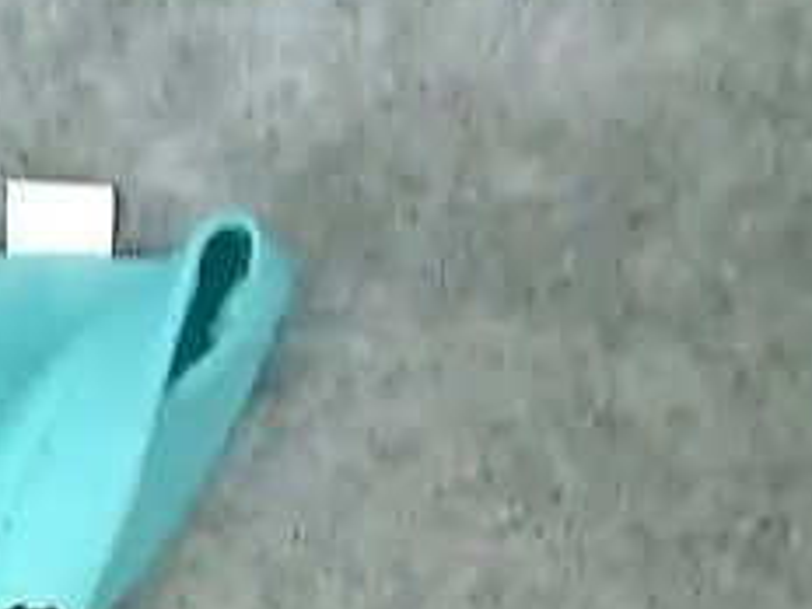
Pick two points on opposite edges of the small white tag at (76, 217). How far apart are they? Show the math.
True size ≈ 1.5 cm
Endpoints: (3, 214), (119, 220)
Apparent size = sqrt((119 - 3)^2 + (220 - 214)^2) = 116 px
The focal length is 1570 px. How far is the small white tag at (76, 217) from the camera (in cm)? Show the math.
Distance from the camera = focal length * true size / apparent size = 1570 * 1.5 / 116 = 20.3 cm
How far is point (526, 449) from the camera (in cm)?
21.4
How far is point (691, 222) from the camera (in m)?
0.21
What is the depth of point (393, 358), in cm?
21.0
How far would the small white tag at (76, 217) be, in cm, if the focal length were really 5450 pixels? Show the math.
Distance from the camera = focal length * true size / apparent size = 5450 * 1.5 / 116 = 70.5 cm
